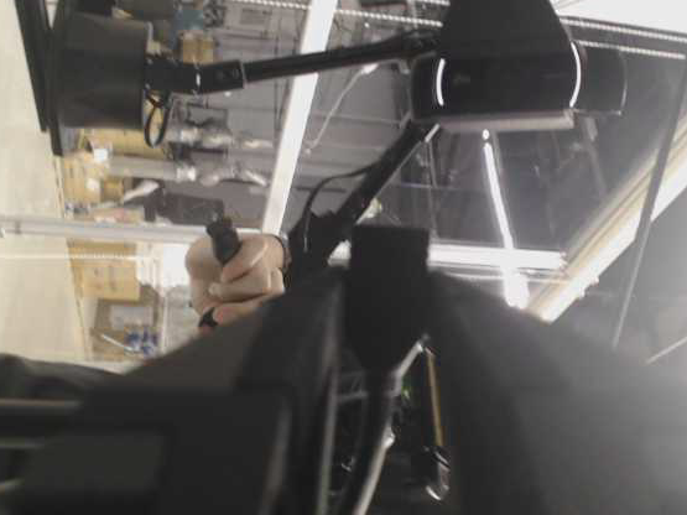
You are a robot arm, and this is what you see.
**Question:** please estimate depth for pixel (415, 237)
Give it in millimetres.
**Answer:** 156 mm

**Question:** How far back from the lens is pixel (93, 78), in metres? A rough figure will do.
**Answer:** 0.76 m

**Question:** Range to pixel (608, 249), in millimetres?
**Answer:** 2445 mm

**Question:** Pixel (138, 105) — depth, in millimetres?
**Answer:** 778 mm

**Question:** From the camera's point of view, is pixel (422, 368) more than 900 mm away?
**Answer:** nope

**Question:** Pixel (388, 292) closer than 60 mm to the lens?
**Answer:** nope

